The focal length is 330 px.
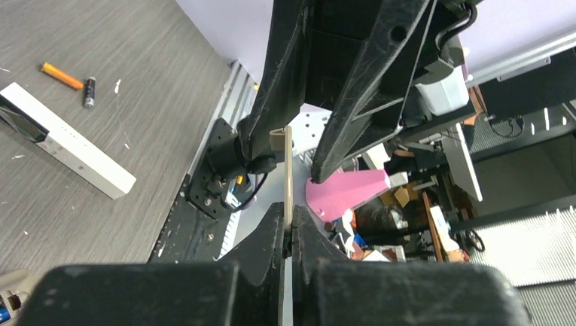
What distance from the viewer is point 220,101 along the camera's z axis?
658mm

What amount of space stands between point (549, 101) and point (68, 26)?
1.094 metres

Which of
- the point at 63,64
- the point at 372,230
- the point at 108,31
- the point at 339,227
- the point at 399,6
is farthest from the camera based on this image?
the point at 372,230

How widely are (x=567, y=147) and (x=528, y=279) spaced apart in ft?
5.694

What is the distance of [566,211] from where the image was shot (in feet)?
10.585

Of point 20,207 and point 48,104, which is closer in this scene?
point 20,207

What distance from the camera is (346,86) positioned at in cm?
15.6

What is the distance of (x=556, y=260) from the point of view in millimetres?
3131

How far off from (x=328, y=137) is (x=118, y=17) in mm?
492

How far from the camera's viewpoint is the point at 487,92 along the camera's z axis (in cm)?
90.7

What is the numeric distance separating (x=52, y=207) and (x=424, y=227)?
328.3 cm

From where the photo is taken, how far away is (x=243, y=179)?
622 millimetres

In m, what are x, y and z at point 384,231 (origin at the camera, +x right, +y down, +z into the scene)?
(0.953, 0.677, 3.188)

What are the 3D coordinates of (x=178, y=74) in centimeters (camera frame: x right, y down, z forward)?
(-19.2, -15.5, 57.6)

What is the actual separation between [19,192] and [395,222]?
3.215m

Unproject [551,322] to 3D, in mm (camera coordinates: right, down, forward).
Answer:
(2475, 1499, 2973)

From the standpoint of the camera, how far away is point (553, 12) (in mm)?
648

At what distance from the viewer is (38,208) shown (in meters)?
0.322

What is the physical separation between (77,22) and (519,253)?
159.50 inches

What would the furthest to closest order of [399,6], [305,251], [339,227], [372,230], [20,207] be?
[372,230] → [339,227] → [20,207] → [399,6] → [305,251]

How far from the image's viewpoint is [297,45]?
0.176m

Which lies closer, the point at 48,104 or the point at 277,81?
the point at 277,81

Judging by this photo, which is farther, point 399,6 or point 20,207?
point 20,207
